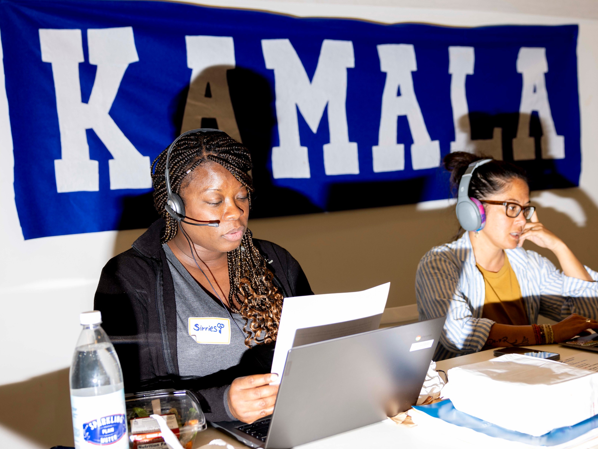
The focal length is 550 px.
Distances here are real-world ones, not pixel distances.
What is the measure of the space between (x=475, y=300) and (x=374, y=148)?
1.06 meters

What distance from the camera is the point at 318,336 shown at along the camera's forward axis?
1088 millimetres

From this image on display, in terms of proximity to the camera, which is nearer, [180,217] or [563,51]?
[180,217]

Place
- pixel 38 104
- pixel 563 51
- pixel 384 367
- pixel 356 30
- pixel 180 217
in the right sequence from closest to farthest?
pixel 384 367
pixel 180 217
pixel 38 104
pixel 356 30
pixel 563 51

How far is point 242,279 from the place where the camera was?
5.48 ft

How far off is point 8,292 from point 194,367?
3.52 feet

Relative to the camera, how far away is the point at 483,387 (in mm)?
1026

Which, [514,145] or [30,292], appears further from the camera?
[514,145]

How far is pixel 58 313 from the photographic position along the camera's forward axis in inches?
87.8

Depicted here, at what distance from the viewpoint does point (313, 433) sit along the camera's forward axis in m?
1.04

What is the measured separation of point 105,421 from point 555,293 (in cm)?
185

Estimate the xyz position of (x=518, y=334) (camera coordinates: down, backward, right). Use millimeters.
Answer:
(350, -1728, 698)

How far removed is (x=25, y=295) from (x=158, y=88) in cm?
99

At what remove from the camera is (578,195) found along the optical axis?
3.49 metres

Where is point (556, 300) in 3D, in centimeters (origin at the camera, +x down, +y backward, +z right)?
(30, -216, 103)

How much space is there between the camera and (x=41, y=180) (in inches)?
84.9

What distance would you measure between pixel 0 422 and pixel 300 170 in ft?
5.24

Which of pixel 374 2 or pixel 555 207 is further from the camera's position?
pixel 555 207

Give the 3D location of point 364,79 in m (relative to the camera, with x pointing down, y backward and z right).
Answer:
(-0.73, -2.76, 0.33)

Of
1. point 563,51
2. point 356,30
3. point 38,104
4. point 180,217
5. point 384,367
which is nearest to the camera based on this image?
point 384,367

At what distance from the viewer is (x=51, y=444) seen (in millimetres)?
2209

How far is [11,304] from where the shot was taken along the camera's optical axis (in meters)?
2.15

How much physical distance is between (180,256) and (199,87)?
1063 mm
